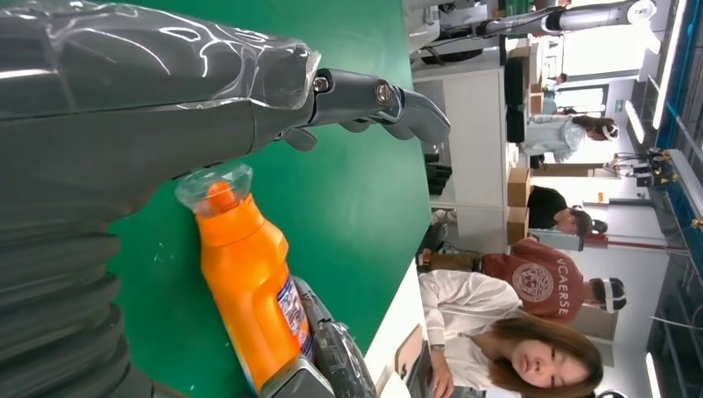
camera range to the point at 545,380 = 107.1 cm
